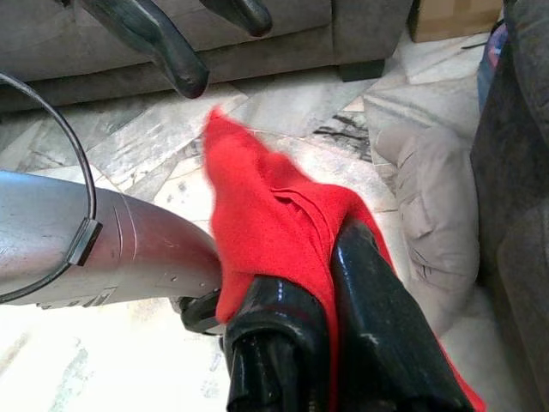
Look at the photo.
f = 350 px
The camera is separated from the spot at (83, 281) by 23 cm.
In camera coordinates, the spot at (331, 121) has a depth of 100 cm.
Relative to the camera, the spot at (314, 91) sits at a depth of 109 cm.
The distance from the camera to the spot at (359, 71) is 103 cm.
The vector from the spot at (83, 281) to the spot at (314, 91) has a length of 98 cm.
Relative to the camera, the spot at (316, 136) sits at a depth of 99 cm.
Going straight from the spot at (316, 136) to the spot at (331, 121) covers 7 cm.
